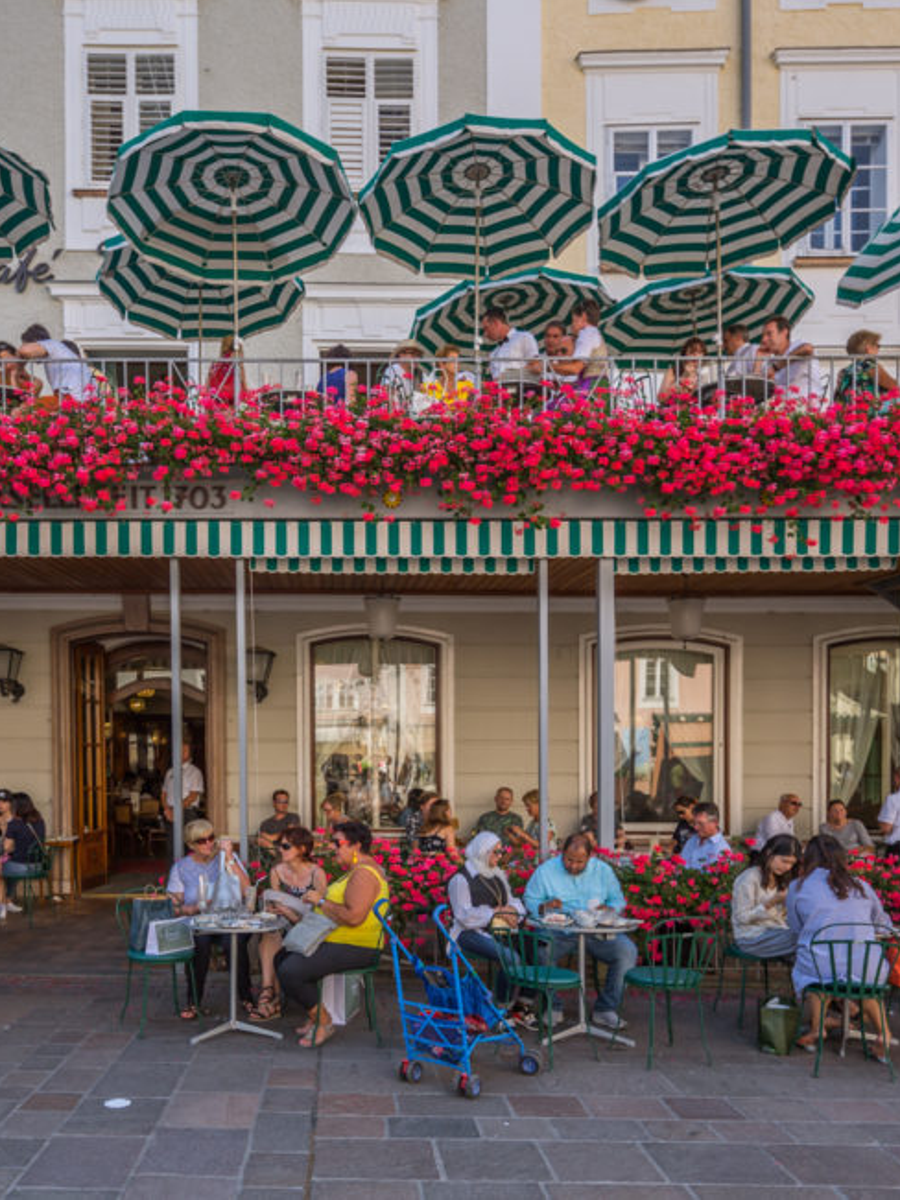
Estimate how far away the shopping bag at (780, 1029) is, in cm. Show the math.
Edge pixels: (778, 996), (778, 1055)
Actual size ≈ 34.8 cm
Apparent size = 1055 - 996 = 59 px
Focal length ≈ 1040 px
Distance from the camera = focal length · actual size / apparent size = 1040 · 34.8 / 59 = 613.4 cm
